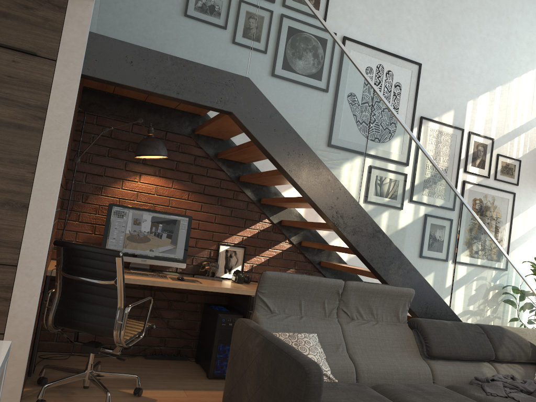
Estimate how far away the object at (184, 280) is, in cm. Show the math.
Edge pixels: (169, 278), (200, 281)
Physical size ≈ 25.0 cm
Size in pixels = √((200 − 169)² + (281 − 278)²) = 31 px
Focal length ≈ 460 px
Depth = focal length × physical size / size in pixels = 460 × 25.0 / 31 = 371.0 cm
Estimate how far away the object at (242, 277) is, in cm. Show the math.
Edge pixels: (232, 273), (249, 283)
Physical size ≈ 17.8 cm
Size in pixels = √((249 − 232)² + (283 − 273)²) = 20 px
Depth = focal length × physical size / size in pixels = 460 × 17.8 / 20 = 409.4 cm
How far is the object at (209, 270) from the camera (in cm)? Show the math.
Edge pixels: (194, 275), (222, 278)
Physical size ≈ 25.4 cm
Size in pixels = √((222 − 194)² + (278 − 275)²) = 28 px
Depth = focal length × physical size / size in pixels = 460 × 25.4 / 28 = 417.3 cm
